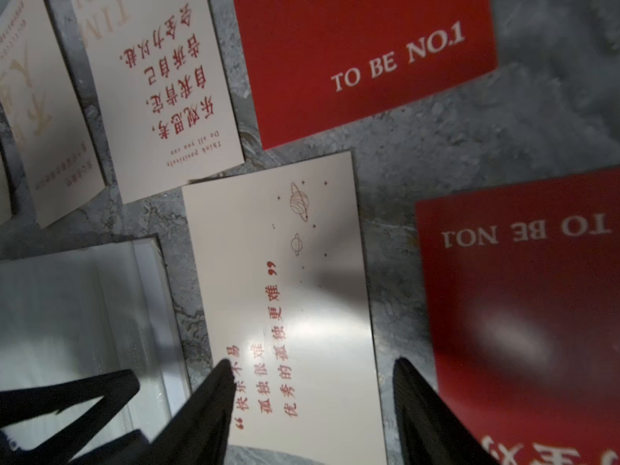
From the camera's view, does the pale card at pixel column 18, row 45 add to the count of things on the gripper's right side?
no
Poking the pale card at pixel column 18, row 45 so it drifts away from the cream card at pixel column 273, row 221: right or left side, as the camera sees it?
right
